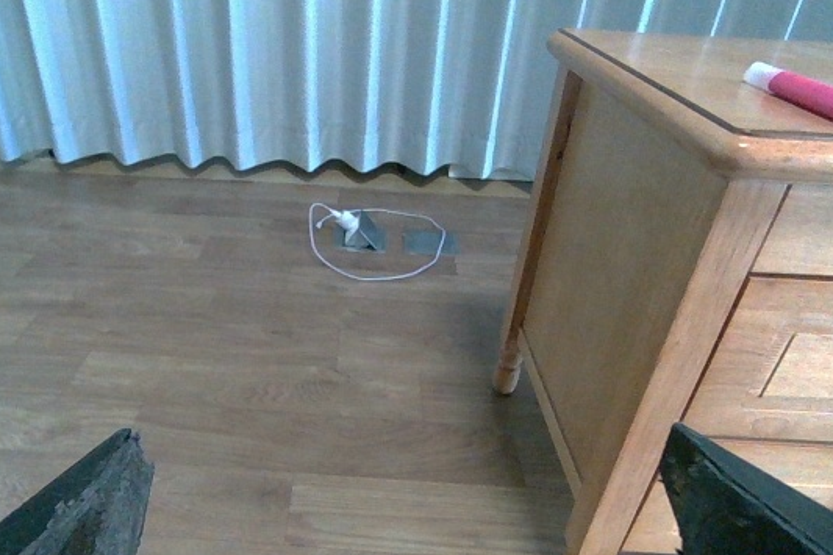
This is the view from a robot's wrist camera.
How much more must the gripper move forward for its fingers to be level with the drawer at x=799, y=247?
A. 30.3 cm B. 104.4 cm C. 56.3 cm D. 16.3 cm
A

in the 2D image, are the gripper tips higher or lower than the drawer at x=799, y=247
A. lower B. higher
A

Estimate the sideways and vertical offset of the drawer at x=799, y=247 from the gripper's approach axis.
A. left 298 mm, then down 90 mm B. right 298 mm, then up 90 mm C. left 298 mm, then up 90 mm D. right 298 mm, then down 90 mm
D

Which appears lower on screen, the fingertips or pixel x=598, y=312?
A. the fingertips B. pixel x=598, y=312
A

